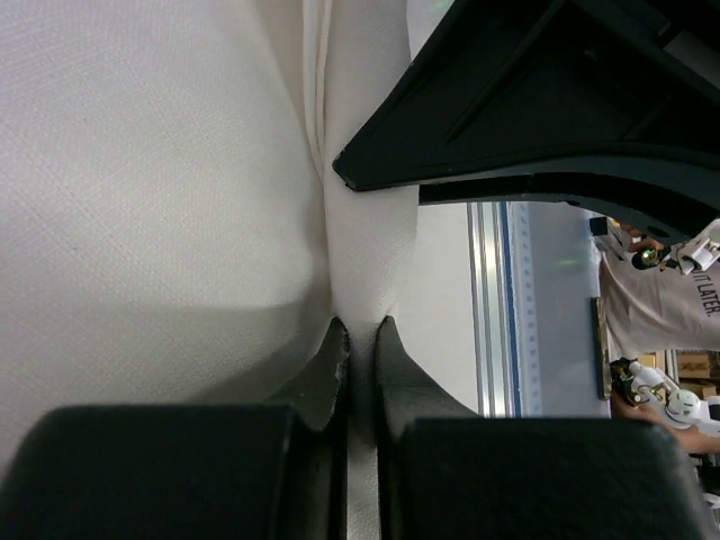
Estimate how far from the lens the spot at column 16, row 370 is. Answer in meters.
0.080 meters
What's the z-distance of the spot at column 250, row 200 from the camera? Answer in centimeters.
13.0 centimeters
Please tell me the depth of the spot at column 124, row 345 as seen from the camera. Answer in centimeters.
9.6 centimeters
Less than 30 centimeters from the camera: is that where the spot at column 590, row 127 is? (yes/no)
yes
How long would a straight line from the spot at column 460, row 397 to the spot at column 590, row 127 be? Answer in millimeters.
164 millimeters
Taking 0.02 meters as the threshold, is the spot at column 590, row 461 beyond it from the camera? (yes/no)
yes
